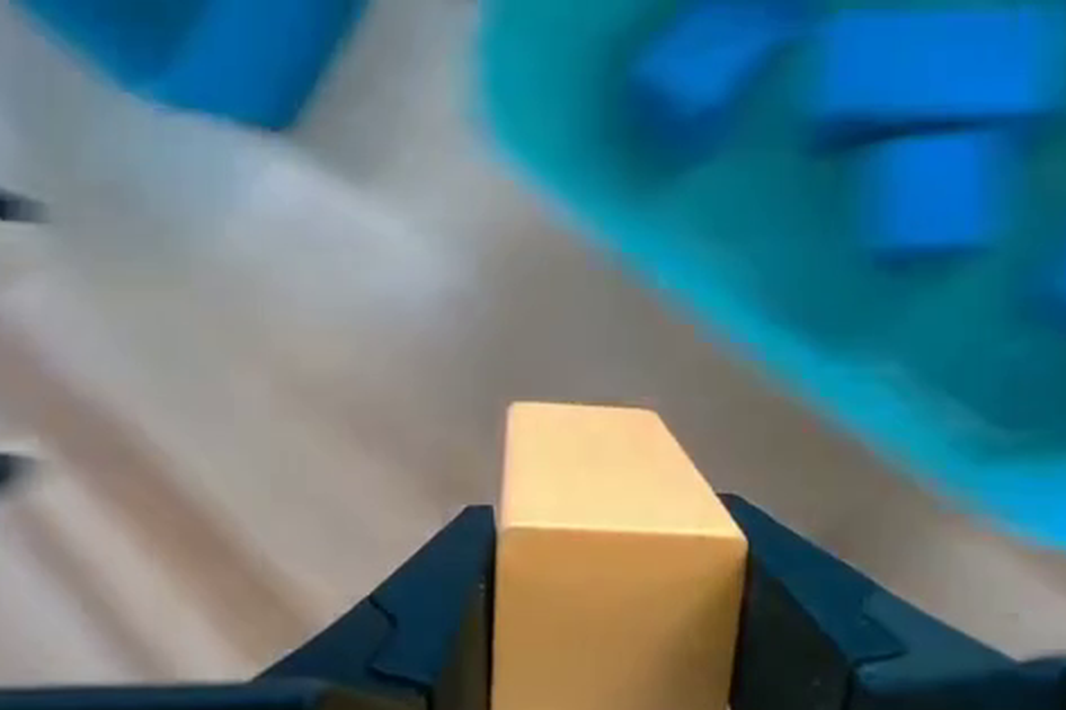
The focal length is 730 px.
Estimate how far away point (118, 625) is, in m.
0.33
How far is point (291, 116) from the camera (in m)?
0.29
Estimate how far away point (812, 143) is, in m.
0.23
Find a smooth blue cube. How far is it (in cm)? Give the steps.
Location: (936, 176)
Edges: (933, 133), (942, 253)
Apparent size = √((942 − 933)² + (253 − 133)²) = 120 px
Physical size ≈ 3.1 cm
Distance = focal length × physical size ÷ apparent size = 730 × 3.1 ÷ 120 = 18.9 cm
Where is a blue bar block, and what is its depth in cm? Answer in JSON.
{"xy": [967, 66], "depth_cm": 18.9}
